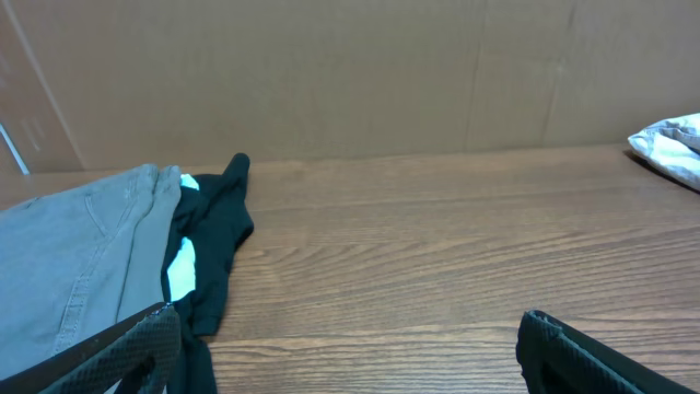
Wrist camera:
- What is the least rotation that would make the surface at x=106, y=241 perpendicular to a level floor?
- 76°
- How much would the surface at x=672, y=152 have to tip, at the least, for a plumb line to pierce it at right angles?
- 27°
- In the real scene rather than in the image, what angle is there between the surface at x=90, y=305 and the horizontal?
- 15°
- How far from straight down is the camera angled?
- 60°
